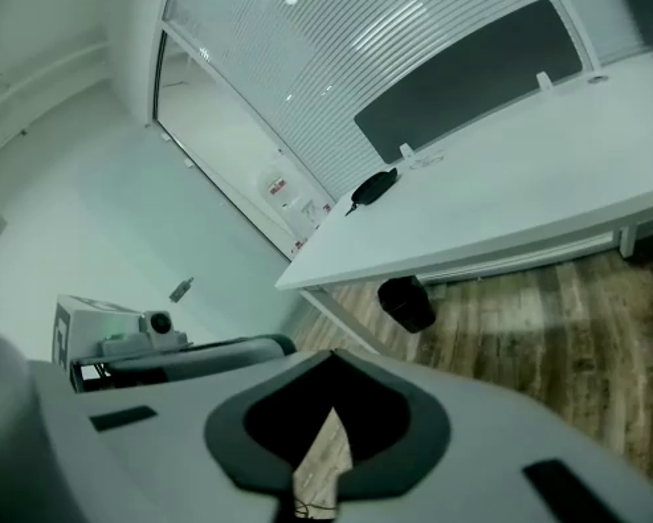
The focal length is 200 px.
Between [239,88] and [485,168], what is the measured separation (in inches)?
43.14

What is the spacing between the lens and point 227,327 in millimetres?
1361

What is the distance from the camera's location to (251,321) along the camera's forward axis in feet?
4.82

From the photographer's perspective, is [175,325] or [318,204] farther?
[318,204]

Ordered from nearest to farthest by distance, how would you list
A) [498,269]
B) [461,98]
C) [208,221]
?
[461,98] → [498,269] → [208,221]

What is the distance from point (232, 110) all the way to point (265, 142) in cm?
54.4

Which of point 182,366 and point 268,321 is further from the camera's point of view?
point 268,321

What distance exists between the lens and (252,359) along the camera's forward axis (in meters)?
0.10

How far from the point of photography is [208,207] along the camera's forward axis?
1421 millimetres

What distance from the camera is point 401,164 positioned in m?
0.64

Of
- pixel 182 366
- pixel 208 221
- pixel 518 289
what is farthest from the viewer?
pixel 208 221

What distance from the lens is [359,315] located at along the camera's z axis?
131.7 centimetres

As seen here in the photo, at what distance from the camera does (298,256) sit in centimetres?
67.6

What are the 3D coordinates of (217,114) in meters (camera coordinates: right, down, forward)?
(-1.202, -1.587, 1.723)

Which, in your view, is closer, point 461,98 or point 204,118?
point 461,98

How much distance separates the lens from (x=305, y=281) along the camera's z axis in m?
0.50

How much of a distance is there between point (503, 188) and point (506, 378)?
2.249ft

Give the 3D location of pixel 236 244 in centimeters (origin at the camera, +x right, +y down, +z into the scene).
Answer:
(-71.7, -13.4, 151.0)

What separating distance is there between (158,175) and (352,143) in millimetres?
1497

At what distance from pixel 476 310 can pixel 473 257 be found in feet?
2.45

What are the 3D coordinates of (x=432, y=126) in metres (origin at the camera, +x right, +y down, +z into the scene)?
(0.348, -0.448, 0.530)

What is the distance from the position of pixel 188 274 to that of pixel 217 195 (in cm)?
67.0

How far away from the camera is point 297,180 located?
1.89 m
